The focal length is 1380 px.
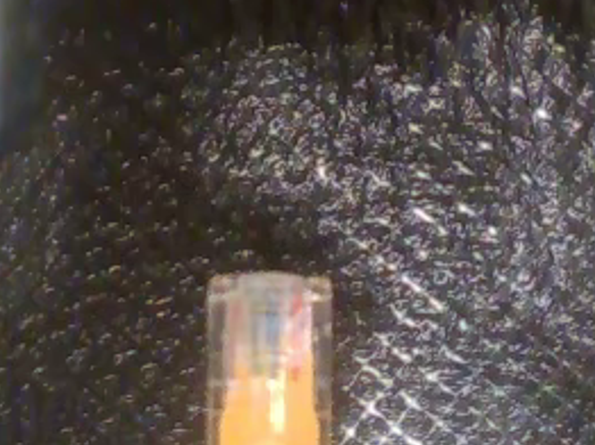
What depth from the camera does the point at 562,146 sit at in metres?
0.405

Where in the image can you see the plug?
(266,343)

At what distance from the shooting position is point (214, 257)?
15.77 inches

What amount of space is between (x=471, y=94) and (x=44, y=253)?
0.132m

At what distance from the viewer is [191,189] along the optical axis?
400mm

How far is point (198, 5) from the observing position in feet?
1.318

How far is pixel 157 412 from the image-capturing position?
398 mm

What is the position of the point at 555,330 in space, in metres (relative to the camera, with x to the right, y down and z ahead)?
(0.075, 0.032, 0.405)

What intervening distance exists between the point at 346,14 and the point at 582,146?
0.259 ft

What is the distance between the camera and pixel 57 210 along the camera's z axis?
1.307ft

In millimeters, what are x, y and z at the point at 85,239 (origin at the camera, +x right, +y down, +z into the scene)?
(-61, 5, 399)

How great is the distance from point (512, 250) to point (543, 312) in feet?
0.066

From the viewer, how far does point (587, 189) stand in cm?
40.6

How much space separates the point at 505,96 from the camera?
0.405m

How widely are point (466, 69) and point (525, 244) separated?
5.4 centimetres
